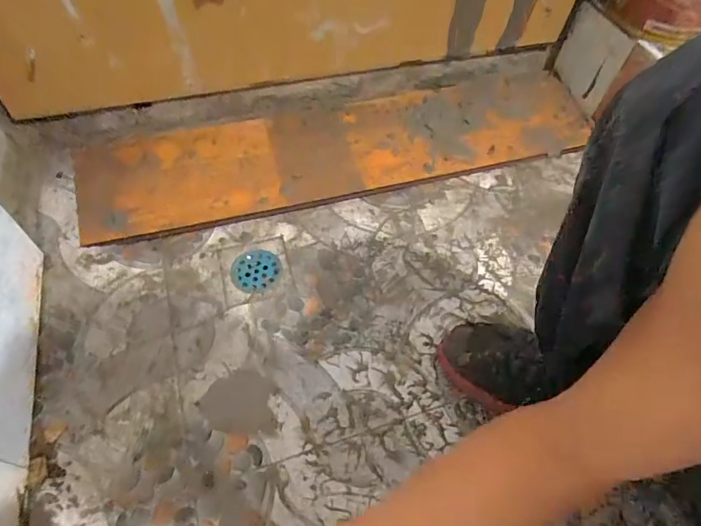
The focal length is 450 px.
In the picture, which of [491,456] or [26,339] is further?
[26,339]

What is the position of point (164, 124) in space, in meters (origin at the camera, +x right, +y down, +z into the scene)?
(-0.295, -0.220, 0.718)

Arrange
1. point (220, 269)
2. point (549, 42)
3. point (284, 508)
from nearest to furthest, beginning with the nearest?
point (284, 508) < point (220, 269) < point (549, 42)

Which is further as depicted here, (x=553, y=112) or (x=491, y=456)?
(x=553, y=112)

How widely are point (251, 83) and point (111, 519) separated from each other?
0.65 meters

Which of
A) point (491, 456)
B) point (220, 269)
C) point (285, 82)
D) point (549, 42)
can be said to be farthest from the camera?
point (549, 42)

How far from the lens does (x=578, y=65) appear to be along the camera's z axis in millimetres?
820

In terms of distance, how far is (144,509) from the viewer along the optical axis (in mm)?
494

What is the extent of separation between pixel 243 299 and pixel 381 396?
0.24 metres

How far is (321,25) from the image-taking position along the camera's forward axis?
2.311 ft

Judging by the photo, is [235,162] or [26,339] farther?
[235,162]

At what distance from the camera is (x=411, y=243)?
0.71m

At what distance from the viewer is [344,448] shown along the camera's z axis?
0.55 meters

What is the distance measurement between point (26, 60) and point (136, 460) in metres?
0.54

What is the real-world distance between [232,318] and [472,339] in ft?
1.08

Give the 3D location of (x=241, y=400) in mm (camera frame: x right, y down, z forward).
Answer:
(-138, 174, 573)

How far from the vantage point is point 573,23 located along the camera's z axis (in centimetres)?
79.5

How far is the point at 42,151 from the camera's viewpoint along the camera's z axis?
0.69 meters

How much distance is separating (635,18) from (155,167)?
786 millimetres

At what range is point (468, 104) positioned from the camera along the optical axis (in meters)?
0.84

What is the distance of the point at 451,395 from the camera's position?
0.58m

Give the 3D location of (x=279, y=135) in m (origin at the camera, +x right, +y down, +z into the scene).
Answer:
(-0.117, -0.210, 0.747)

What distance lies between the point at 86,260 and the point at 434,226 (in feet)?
1.73
